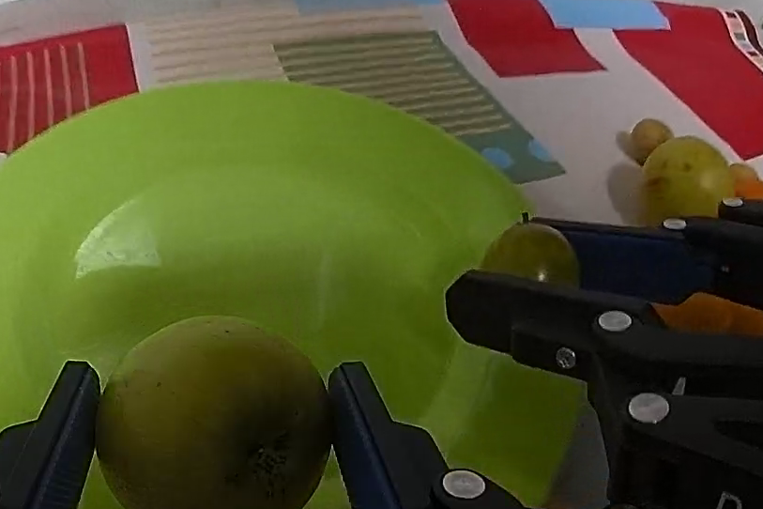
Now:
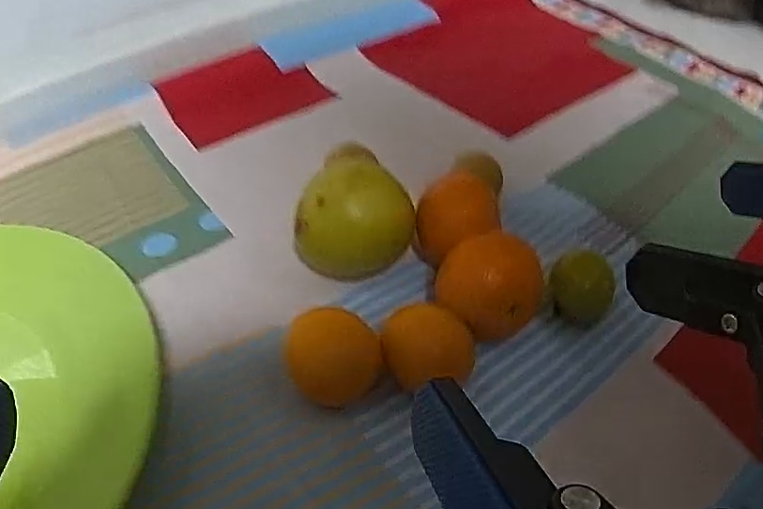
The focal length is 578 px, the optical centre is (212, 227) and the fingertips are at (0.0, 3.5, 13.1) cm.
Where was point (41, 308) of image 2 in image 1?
[408, 197]
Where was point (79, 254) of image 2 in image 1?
[444, 146]
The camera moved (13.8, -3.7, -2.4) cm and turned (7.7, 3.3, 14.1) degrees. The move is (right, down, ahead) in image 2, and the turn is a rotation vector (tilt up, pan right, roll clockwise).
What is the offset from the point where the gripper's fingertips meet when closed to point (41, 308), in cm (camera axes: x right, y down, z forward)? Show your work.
Match in image 1: (408, 197)
Lens distortion: small
Corrected for the turn = (408, 197) rotated by (-7.7, -3.3, -14.1) degrees = (368, 232)
Shift in x = 368 - 41 = 327 px
Pixels from centre = 368 - 212 = 156 px
Depth = (focal length × move right - pixels from centre × move ahead) / shift = (578 × 13.8 - 156 × (-2.4)) / 327 = (7976.4 - (-374.4)) / 327 = 8350.8 / 327 = 25.5 cm
Right of the camera ≈ -7.8 cm
Down from the camera ≈ 3.7 cm
From the fingertips = (right, down, depth) - fingertips = (-7.8, 3.7, 25.5) - (0.0, 3.5, 13.1) = (-7.8, 0.2, 12.4) cm
If I closed now, would that point be between the fingertips? no
